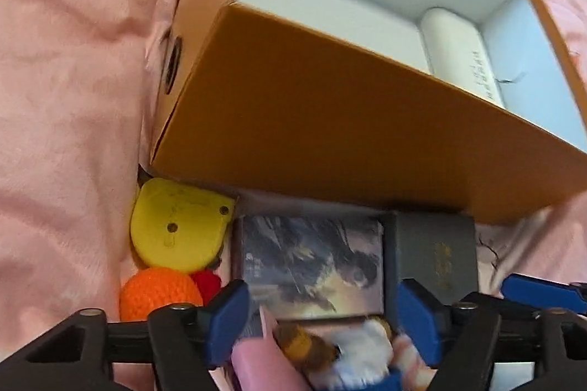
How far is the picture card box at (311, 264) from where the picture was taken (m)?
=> 0.228 m
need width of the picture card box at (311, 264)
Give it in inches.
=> 2.3 in
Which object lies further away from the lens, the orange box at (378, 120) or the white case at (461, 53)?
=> the white case
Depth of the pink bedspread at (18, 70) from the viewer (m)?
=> 0.136 m
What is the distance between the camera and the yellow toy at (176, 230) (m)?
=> 0.204 m
